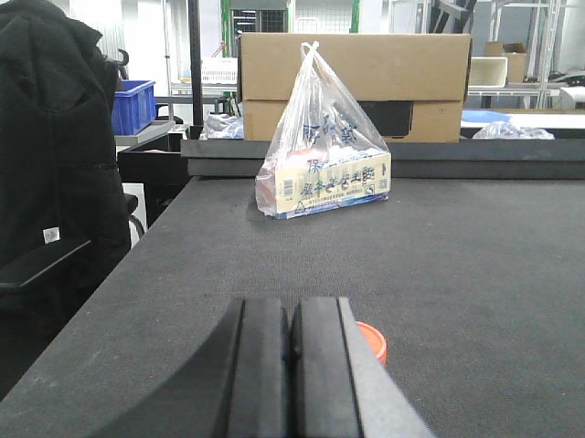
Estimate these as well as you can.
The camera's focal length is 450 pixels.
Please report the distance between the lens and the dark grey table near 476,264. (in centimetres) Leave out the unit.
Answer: 54
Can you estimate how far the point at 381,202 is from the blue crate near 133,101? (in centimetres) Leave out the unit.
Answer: 96
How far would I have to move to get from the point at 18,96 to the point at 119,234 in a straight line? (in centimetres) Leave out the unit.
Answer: 34
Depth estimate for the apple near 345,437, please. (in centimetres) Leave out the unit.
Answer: can't see any apple
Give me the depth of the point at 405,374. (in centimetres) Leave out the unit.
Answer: 35
